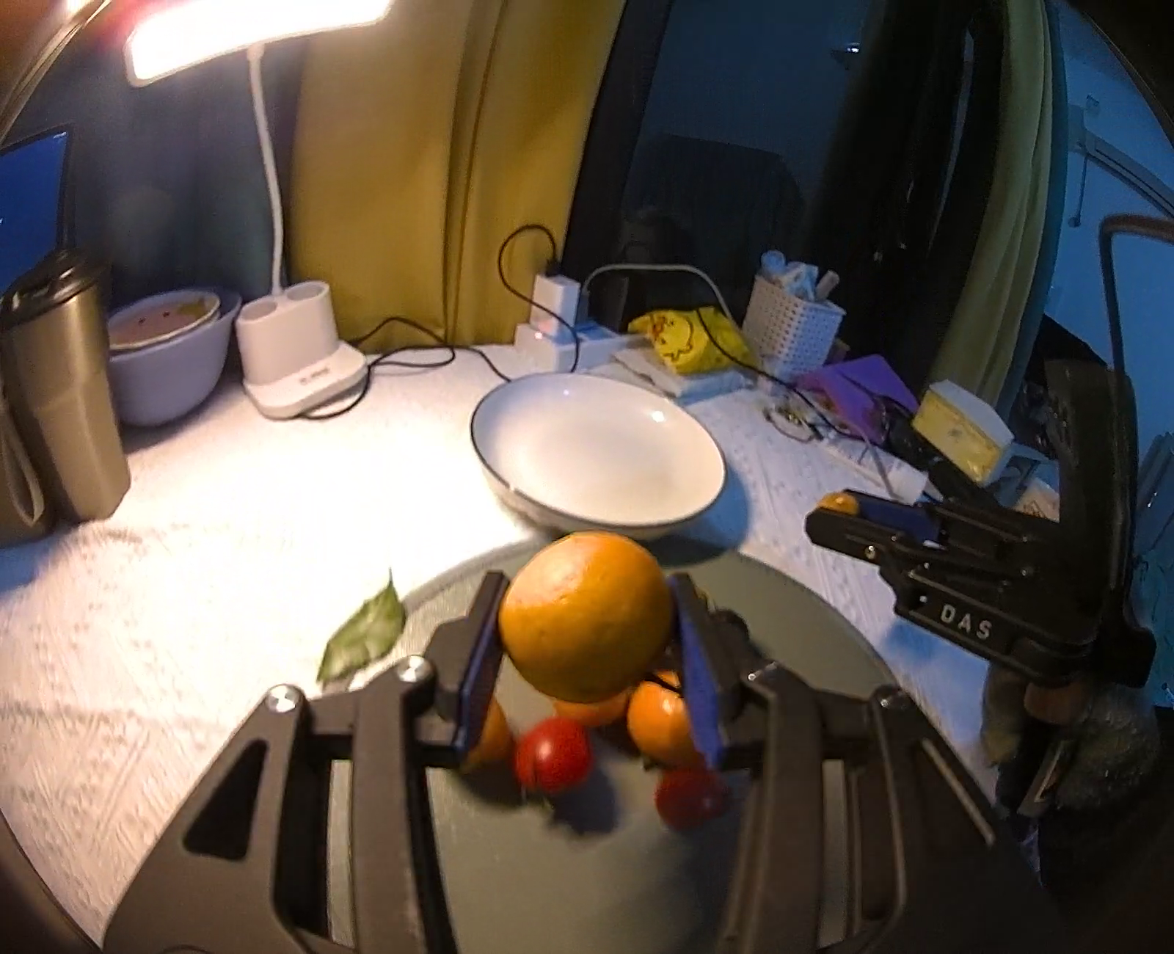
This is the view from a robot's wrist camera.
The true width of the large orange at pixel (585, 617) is 1.4 in.
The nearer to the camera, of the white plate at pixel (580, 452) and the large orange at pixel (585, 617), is the large orange.
